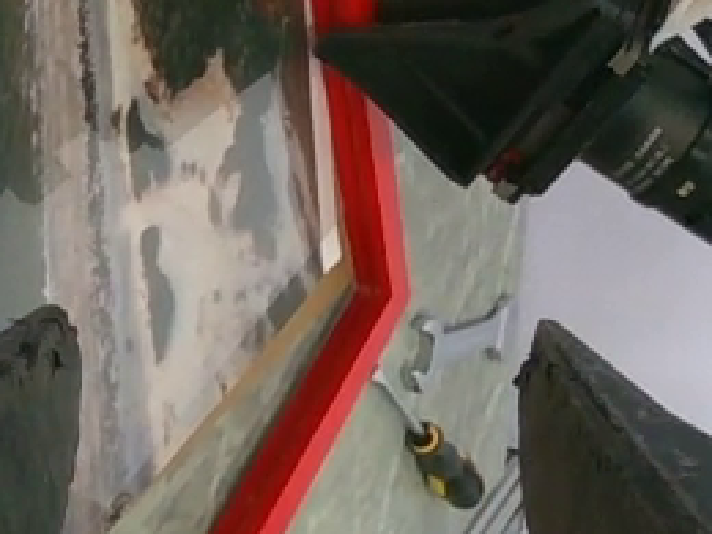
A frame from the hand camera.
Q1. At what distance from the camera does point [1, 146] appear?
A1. 12.3 in.

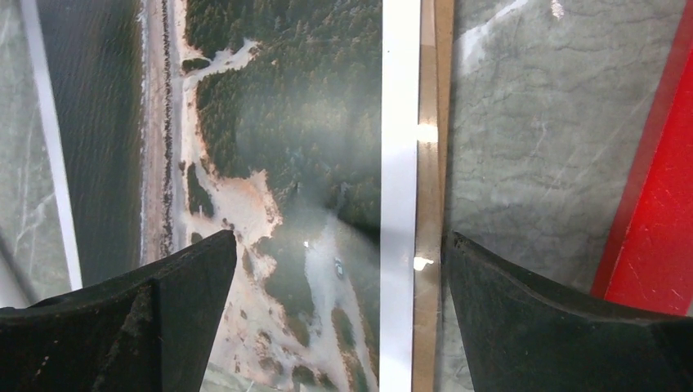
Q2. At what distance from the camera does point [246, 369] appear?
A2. 8.6 in.

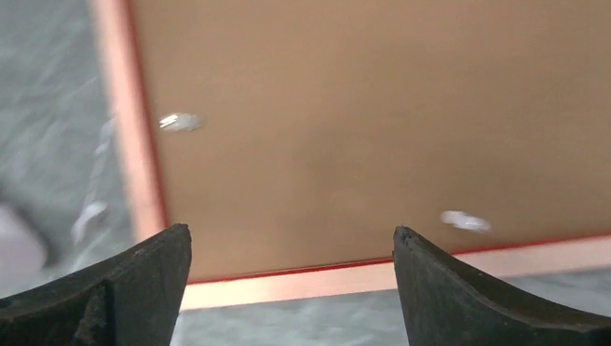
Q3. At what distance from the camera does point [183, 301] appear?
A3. 9.7 in.

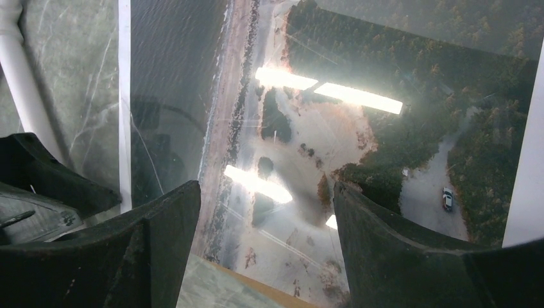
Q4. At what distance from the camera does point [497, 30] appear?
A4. 4.4 in.

